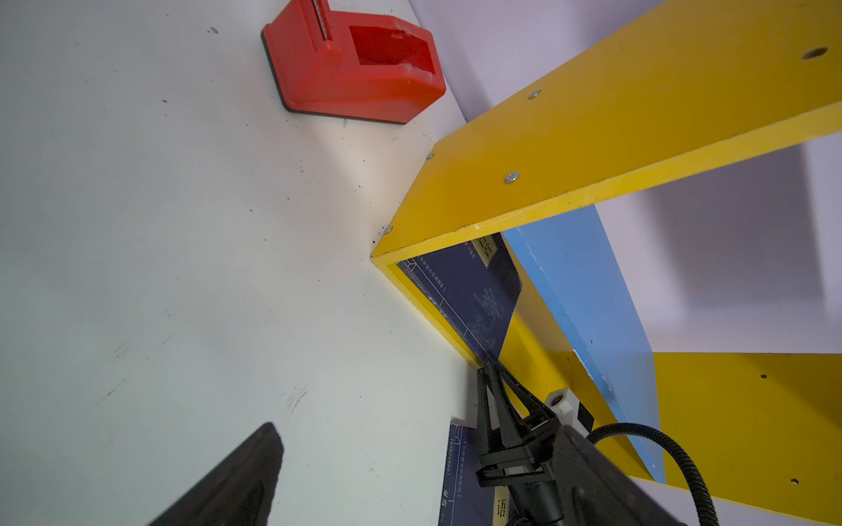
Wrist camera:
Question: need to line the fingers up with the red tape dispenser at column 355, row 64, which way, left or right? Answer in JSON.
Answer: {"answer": "left"}

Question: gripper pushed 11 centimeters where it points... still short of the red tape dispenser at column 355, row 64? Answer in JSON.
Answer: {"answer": true}

